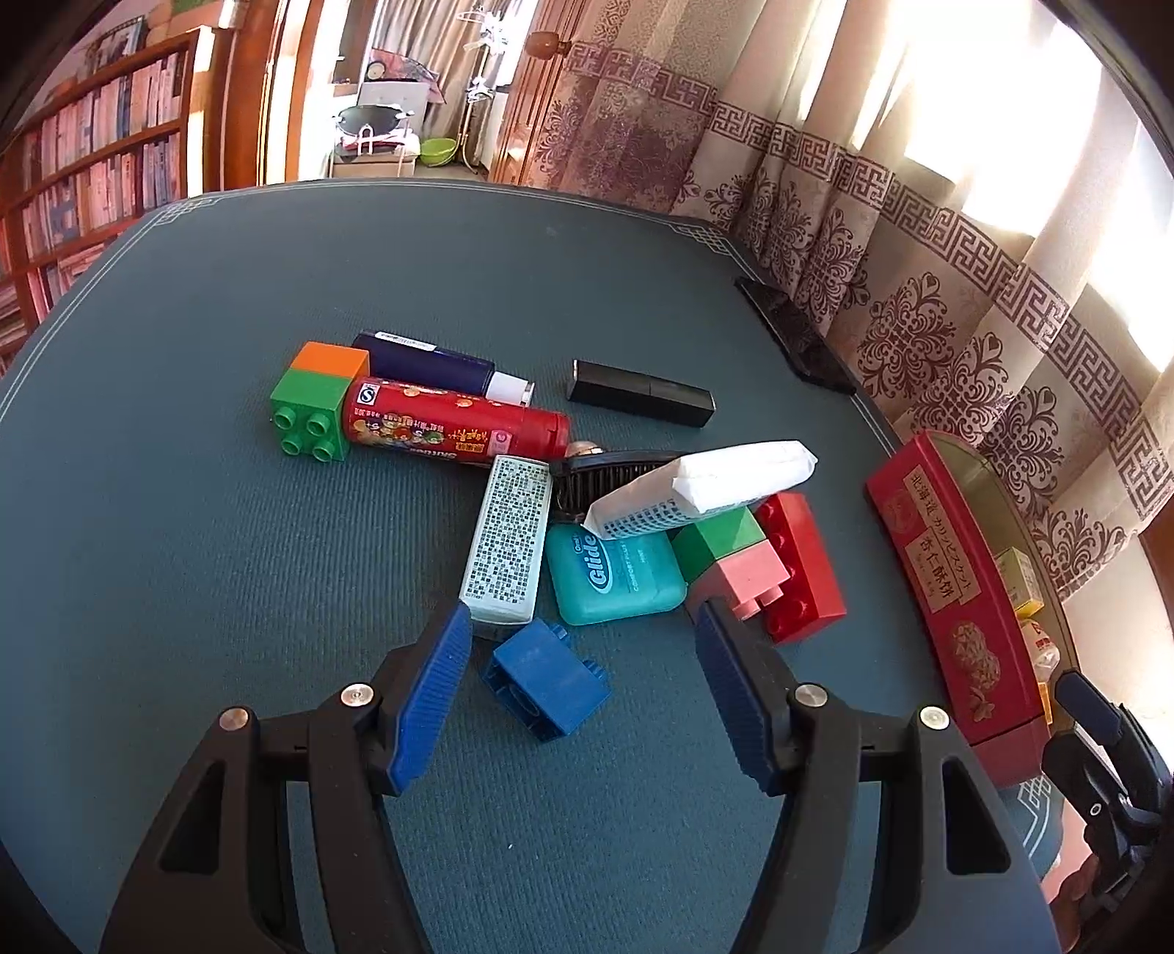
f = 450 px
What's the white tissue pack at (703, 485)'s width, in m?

0.02

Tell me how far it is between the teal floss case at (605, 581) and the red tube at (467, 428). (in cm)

8

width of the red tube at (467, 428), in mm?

25

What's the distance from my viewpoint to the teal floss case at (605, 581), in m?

0.16

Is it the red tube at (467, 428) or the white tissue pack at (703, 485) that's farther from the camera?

red tube

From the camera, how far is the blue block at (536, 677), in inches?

5

